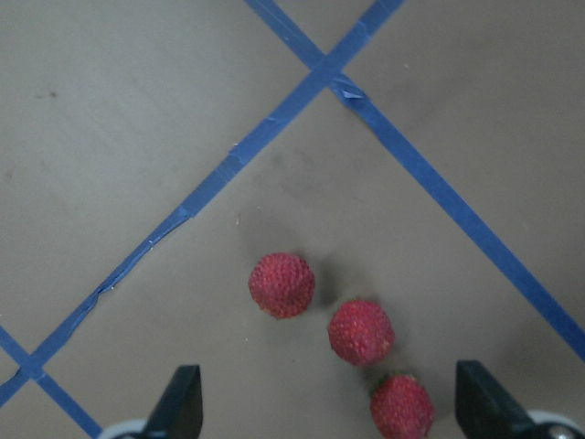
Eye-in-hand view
Aligning with the strawberry near 281,283. Lateral correction? Vertical correction?
A: left by 1.8 centimetres, then down by 2.6 centimetres
B: left by 1.8 centimetres, then up by 2.6 centimetres
B
if the hand moves 2 centimetres straight ahead, does it still fall short of the strawberry near 281,283
A: No
B: Yes
B
